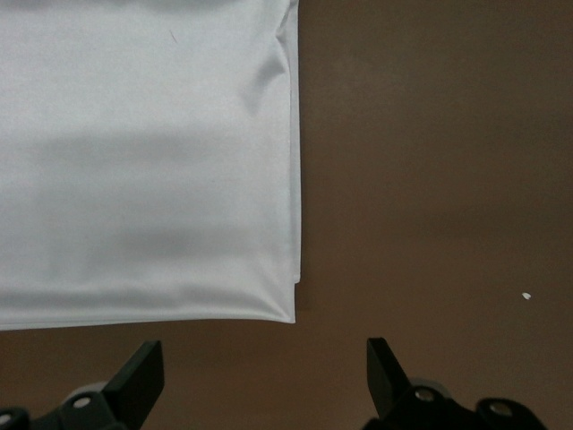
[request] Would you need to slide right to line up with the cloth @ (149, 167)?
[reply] No.
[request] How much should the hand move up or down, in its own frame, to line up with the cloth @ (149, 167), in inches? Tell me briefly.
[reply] The gripper should go 3 inches up.
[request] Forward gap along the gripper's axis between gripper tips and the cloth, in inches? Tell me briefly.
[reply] I'd say 7 inches.
